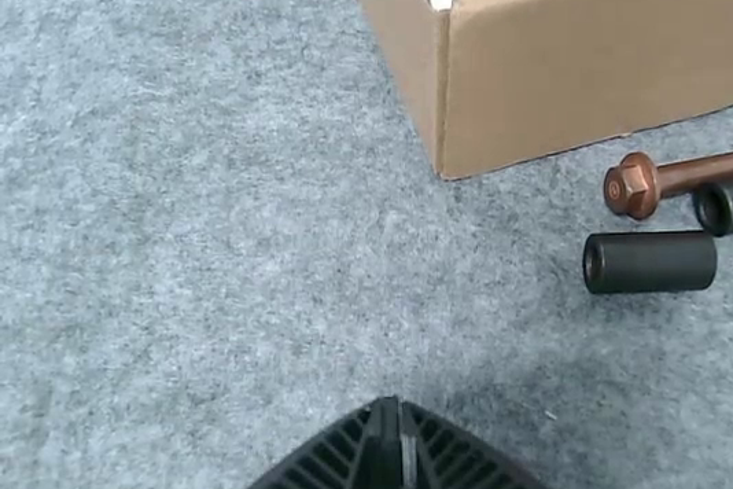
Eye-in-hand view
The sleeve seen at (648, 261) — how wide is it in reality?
1.7 cm.
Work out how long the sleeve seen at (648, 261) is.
3.7 cm.
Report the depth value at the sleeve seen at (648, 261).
17.7 cm.
